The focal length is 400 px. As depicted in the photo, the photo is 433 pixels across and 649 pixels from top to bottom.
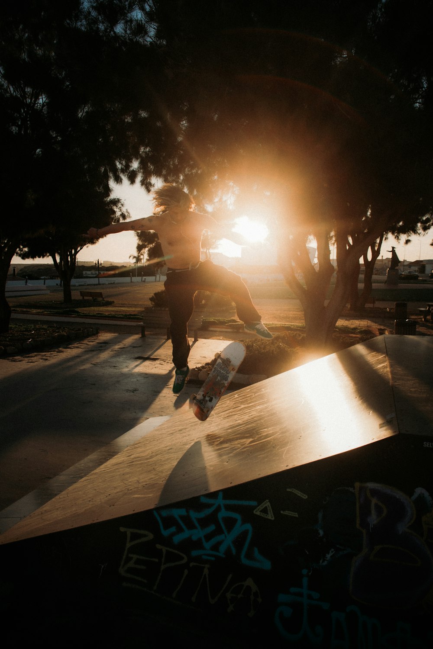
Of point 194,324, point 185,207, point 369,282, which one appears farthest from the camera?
point 369,282

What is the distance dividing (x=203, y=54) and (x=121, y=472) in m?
6.49

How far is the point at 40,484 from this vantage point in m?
3.50

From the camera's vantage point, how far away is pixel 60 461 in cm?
400

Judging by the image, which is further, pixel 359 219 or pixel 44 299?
pixel 44 299

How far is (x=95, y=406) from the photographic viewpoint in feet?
19.1

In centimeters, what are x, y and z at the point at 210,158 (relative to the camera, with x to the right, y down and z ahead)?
(-12, -333, 805)

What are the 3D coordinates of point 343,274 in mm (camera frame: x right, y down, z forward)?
(3028, -1192, 9602)

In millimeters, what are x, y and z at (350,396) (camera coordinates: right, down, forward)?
(836, 454, 2521)

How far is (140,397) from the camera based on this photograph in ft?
20.8

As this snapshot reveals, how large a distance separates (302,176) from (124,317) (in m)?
10.5

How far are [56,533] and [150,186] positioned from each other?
9.01m

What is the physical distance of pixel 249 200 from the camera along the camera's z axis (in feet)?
28.1

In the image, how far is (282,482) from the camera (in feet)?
5.74

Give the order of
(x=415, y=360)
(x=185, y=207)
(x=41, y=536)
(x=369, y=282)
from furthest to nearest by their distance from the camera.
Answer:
1. (x=369, y=282)
2. (x=185, y=207)
3. (x=415, y=360)
4. (x=41, y=536)

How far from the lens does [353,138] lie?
689 cm

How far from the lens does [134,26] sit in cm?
729

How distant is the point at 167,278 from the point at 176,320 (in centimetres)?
44

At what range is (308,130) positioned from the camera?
7254 millimetres

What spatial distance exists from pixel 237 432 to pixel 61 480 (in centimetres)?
180

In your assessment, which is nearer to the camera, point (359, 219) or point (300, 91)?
point (300, 91)

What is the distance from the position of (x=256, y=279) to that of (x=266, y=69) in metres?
42.0

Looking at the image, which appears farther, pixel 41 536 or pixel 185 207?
pixel 185 207
